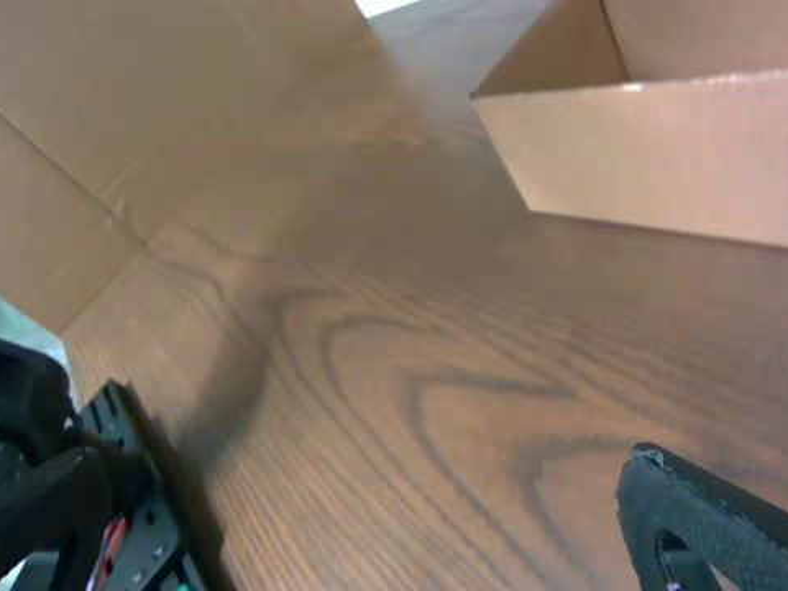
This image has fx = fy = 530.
> In the end effector frame, what up/down move lines me up with the box near (680,114)?
A. up: 0.05 m
B. down: 0.05 m
A.
> Can you tell how far the box near (680,114) is from the camera?
A. 0.23 m
B. 0.40 m
A.
> How far left or right of the fingertips is the box near (680,114)?
A. left: 0.14 m
B. right: 0.14 m
B.
